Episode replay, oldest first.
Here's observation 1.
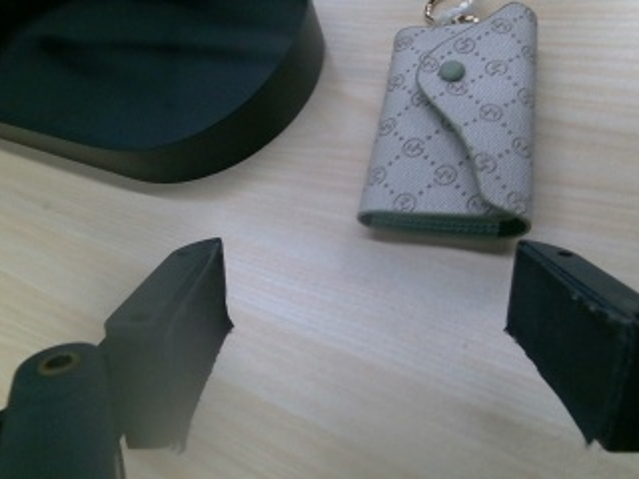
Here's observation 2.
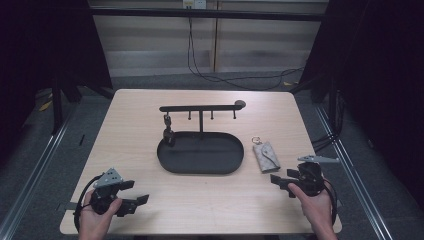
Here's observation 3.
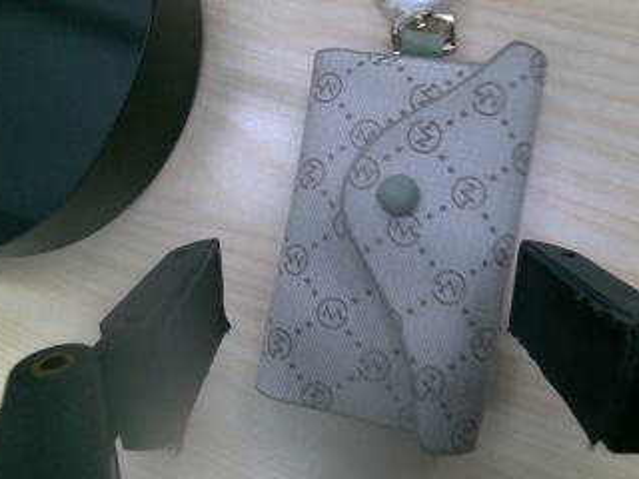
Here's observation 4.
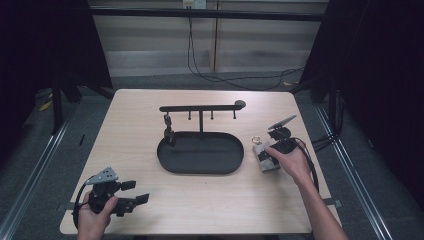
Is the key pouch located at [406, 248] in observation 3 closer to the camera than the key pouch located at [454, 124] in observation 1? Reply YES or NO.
YES
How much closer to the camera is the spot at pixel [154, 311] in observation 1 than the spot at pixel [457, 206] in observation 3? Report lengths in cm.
3.8cm
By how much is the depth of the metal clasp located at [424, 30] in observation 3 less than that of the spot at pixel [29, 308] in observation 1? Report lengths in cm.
9.3cm
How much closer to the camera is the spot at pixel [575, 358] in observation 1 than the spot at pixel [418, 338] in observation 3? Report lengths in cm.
3.0cm
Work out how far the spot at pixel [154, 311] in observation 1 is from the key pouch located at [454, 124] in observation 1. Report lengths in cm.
Approximately 13.3cm
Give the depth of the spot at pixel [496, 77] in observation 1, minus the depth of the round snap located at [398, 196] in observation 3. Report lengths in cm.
6.5cm
